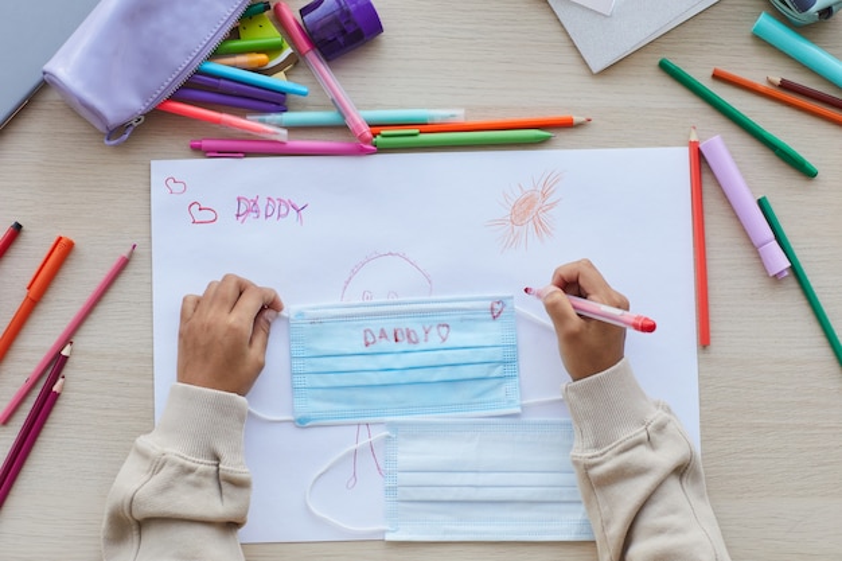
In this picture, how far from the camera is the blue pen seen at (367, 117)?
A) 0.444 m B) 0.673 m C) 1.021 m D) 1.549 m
C
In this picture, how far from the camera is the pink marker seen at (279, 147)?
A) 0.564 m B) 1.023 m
B
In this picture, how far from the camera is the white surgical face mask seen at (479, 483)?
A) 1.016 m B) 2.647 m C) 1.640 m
A
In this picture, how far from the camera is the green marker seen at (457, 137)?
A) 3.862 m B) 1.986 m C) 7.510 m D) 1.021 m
D
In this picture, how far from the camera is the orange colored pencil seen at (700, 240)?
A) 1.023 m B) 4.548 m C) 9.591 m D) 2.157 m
A
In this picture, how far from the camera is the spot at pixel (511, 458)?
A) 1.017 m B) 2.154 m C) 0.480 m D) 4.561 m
A
